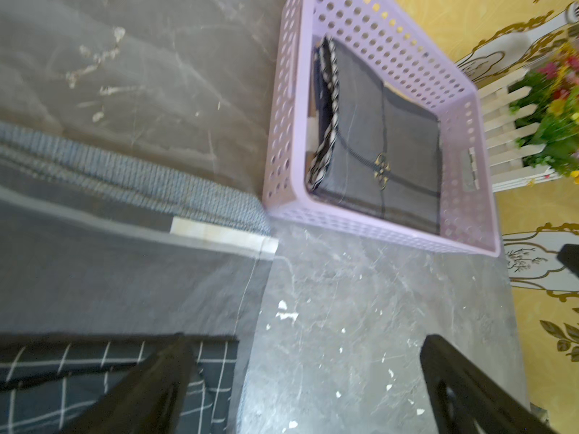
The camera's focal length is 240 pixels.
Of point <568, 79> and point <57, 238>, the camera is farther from point <568, 79>.
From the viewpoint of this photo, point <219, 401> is seventeen centimetres away.
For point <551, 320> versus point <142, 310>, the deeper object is point <551, 320>.
